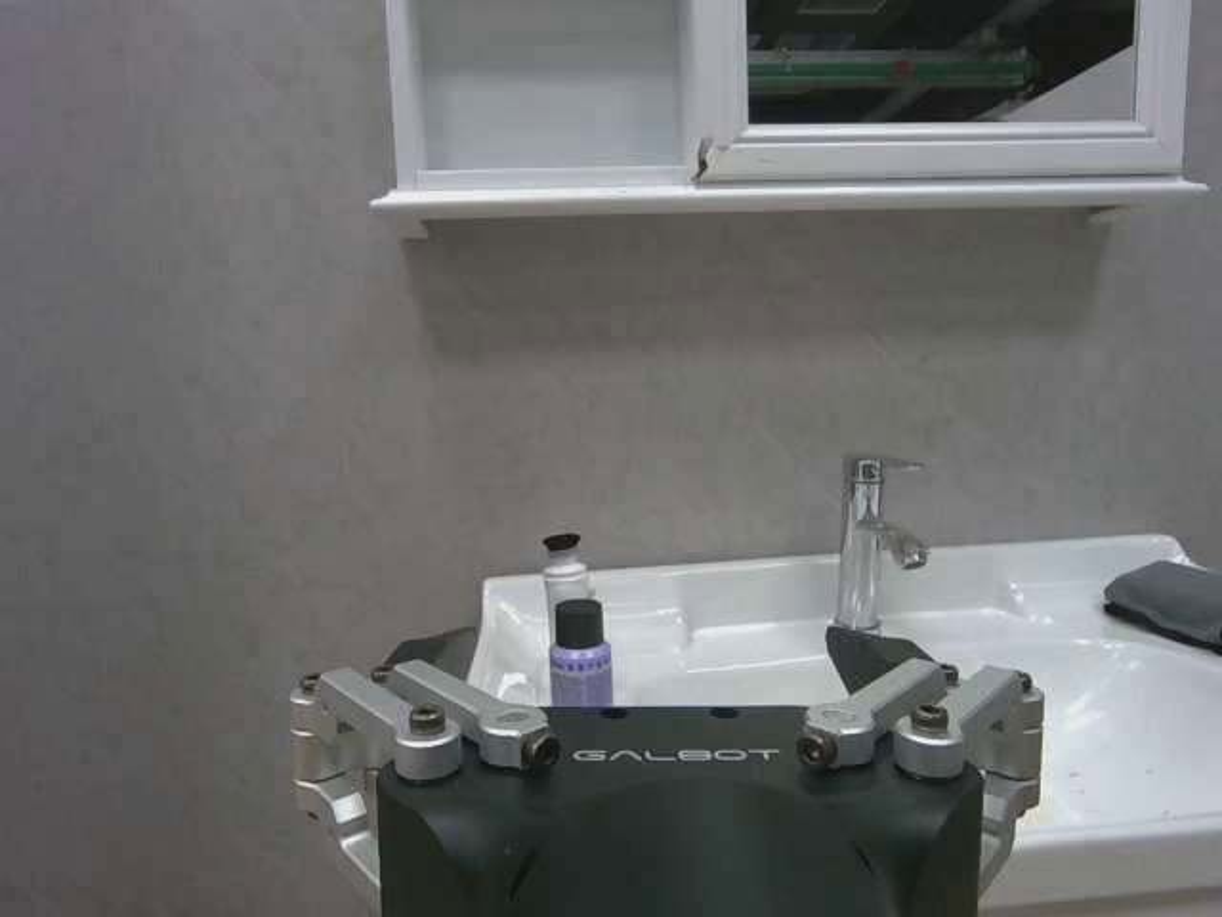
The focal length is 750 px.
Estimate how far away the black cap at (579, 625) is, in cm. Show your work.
Real size ≈ 3.3 cm
Opposite edges: (579, 600), (579, 648)
Size in pixels = 648 − 600 = 48 px
Distance from the camera = focal length × real size / size in pixels = 750 × 3.3 / 48 = 51.6 cm
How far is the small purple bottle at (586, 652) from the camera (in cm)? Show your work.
Real size ≈ 4.1 cm
Opposite edges: (550, 652), (610, 652)
Size in pixels = 610 − 550 = 60 px
Distance from the camera = focal length × real size / size in pixels = 750 × 4.1 / 60 = 51.2 cm
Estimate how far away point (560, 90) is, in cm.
77.8
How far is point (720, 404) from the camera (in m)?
0.833
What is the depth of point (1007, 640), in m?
0.772
